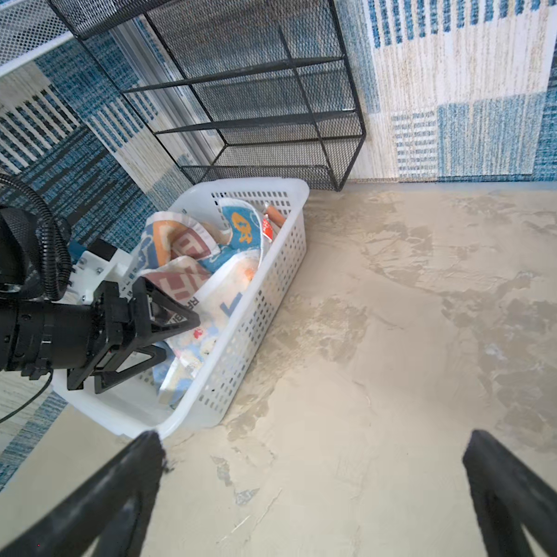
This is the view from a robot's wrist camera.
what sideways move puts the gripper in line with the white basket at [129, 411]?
The lateral move that lines the hand up with the white basket is 19.5 centimeters left.
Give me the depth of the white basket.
The depth of the white basket is 33.5 centimeters.
